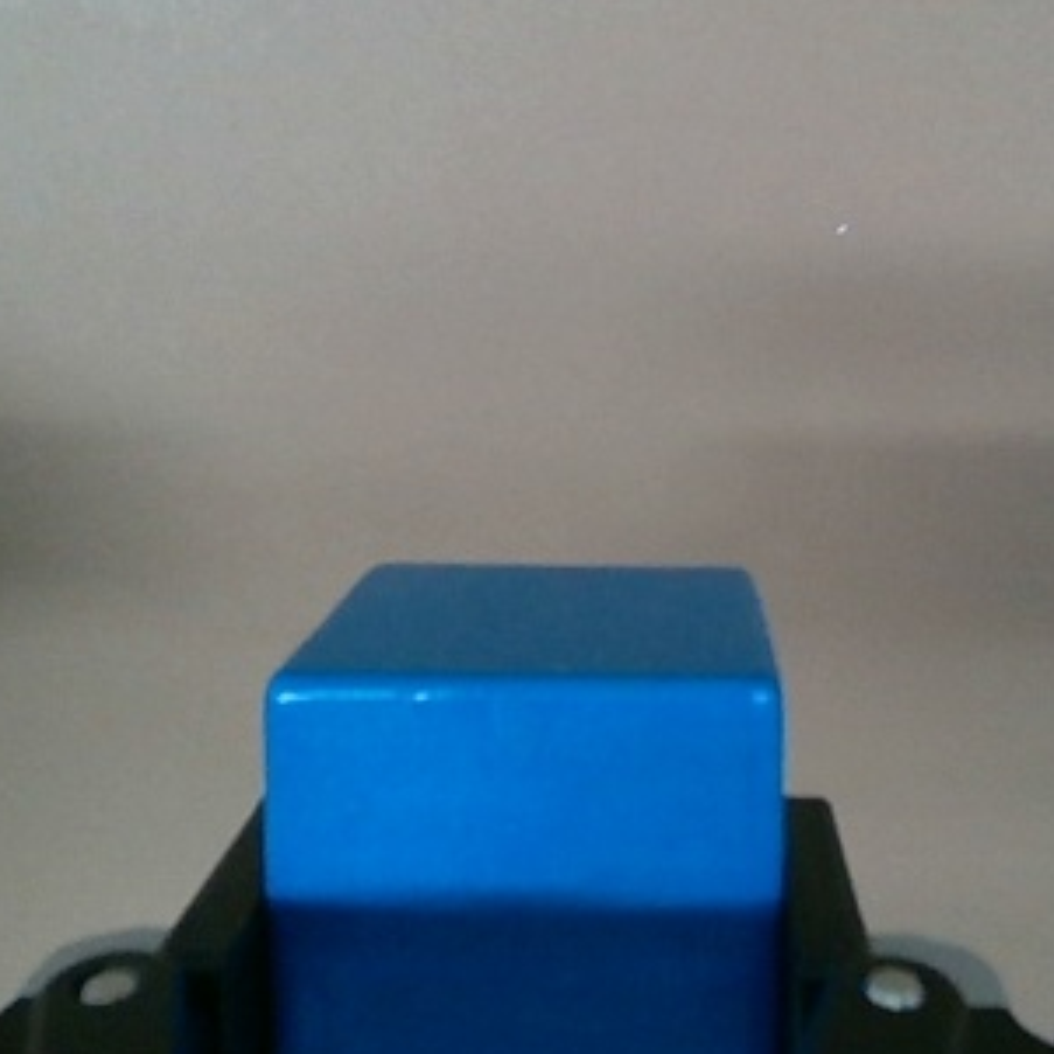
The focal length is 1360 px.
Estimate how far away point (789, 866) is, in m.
0.137
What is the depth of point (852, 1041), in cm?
10.7
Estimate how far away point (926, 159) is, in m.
0.399
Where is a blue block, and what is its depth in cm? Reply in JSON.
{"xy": [527, 866], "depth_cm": 13.0}
